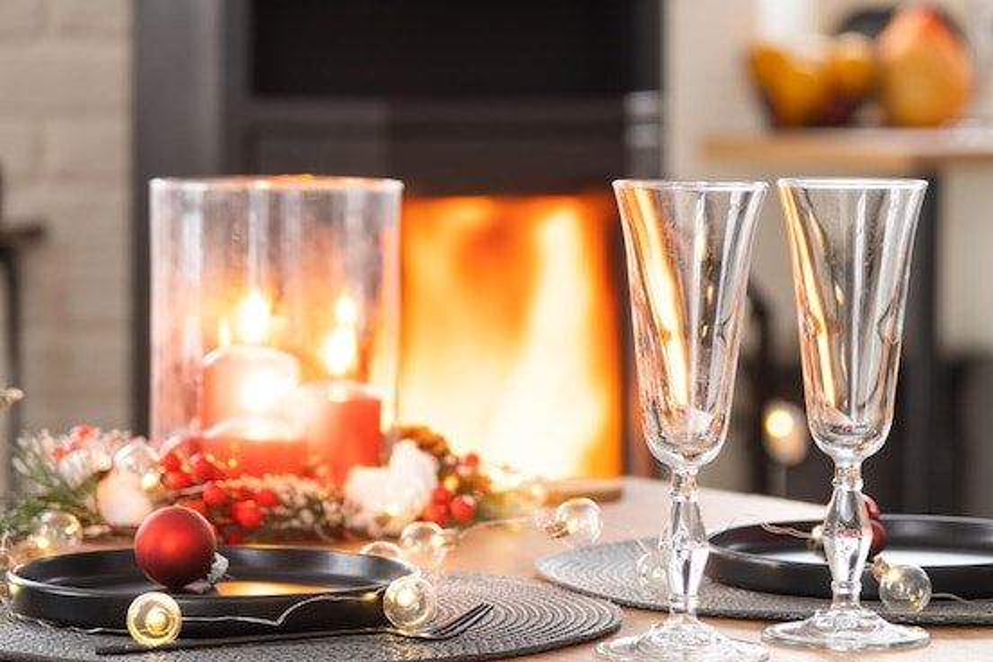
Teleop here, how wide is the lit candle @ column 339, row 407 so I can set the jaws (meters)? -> 0.05
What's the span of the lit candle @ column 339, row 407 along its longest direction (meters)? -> 0.11
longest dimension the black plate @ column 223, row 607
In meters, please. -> 0.18
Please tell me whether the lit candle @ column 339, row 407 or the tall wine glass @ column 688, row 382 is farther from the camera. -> lit candle
